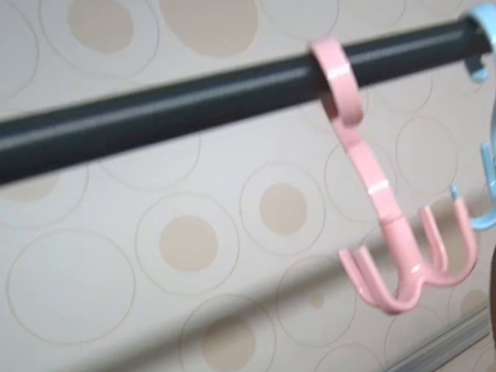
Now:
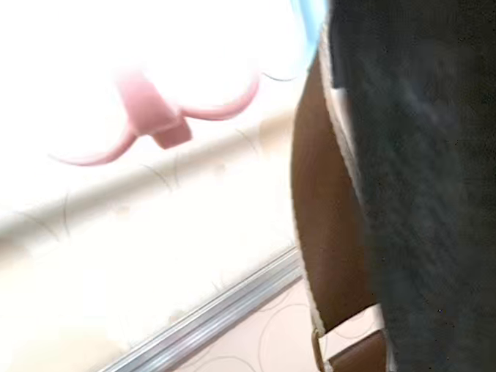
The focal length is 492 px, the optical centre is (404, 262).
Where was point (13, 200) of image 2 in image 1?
[244, 289]
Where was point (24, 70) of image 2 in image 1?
[260, 192]
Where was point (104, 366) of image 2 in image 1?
out of view
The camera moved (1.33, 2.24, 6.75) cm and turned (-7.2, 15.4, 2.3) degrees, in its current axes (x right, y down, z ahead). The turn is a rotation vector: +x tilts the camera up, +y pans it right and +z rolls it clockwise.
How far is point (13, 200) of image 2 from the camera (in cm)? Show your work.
Same point in image 1: (244, 289)
Lens distortion: small
With the camera's turn undone = (244, 289) rotated by (7.2, -15.4, -2.3) degrees = (79, 236)
Shift in x = 79 - 13 = 66 px
Pixels from centre = 79 - 404 = -325 px
Depth = (focal length * move right - pixels from centre * move ahead) / shift = (492 * 1.33 - (-325) * 6.75) / 66 = (654.36 - (-2193.75)) / 66 = 2848.11 / 66 = 43.2 cm
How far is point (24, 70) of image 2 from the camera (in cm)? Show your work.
Same point in image 1: (260, 192)
Lens distortion: small, but non-square pixels can throw off triangulation
Depth by eye ~ 42.7 cm
